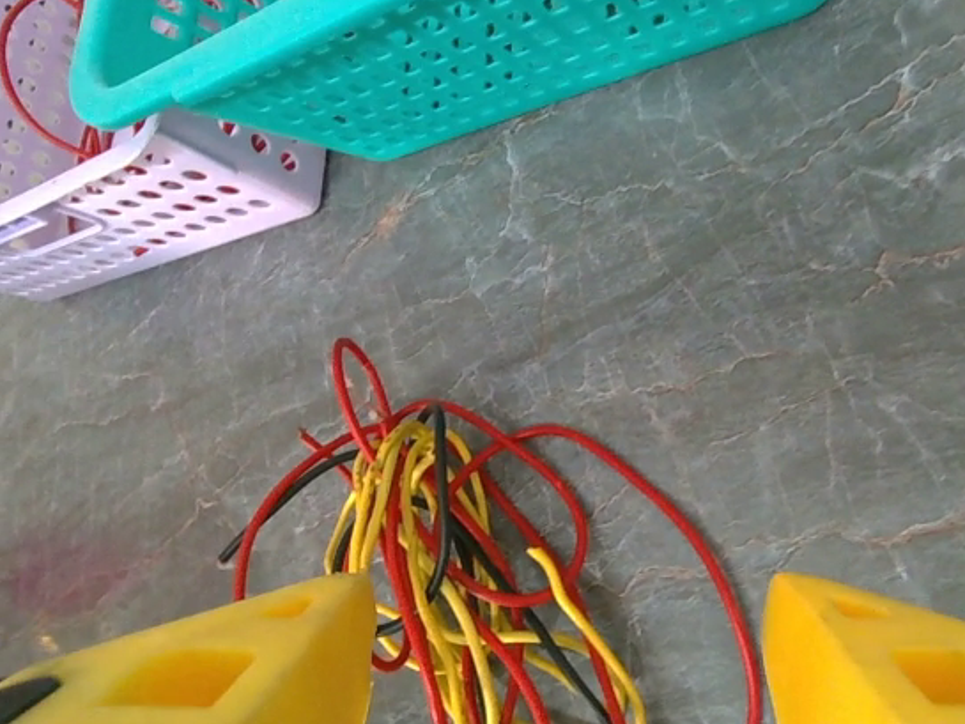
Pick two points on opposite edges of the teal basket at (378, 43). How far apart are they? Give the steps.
Actual size ≈ 21.1 cm
Edge pixels: (78, 43), (723, 43)
Size in the image = 723 − 78 = 645 px
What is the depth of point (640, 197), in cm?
23.2
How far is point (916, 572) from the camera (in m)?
0.167
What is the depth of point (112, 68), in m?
0.224
